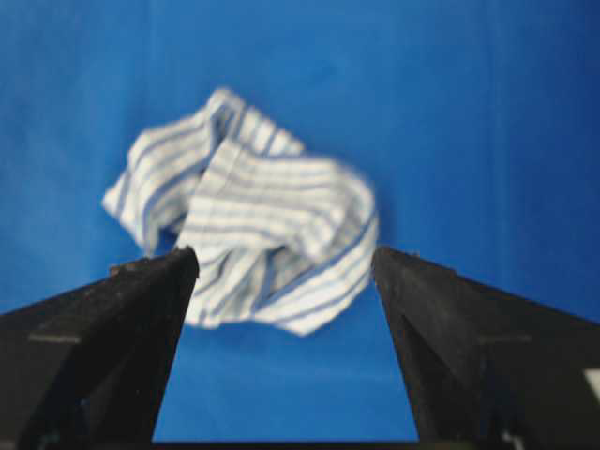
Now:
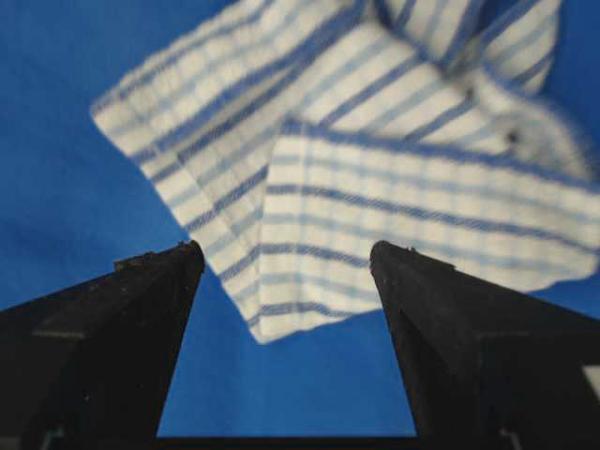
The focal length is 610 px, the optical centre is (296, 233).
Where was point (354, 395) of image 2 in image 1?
[206, 433]
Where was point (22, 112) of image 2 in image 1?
out of view
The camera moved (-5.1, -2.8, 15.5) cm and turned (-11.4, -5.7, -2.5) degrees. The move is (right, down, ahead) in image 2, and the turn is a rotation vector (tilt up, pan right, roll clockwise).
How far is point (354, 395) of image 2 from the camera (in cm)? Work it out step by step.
In image 1: (206, 433)
Lens distortion: small
Corrected for the turn = (206, 433) rotated by (11.4, 5.7, 2.5) degrees = (264, 301)
Disparity in y = 301 − 395 = -94 px
Pixels from centre = 301 − 233 = 68 px
Depth = (focal length × move down − pixels from centre × move ahead) / disparity = (610 × (-2.8) − 68 × 15.5) / (-94) = (-1708 − 1054) / (-94) = -2762 / (-94) = 29.4 cm
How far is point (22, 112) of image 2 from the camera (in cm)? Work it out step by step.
In image 1: out of view, so can't triangulate
Estimated depth ≈ 28.3 cm
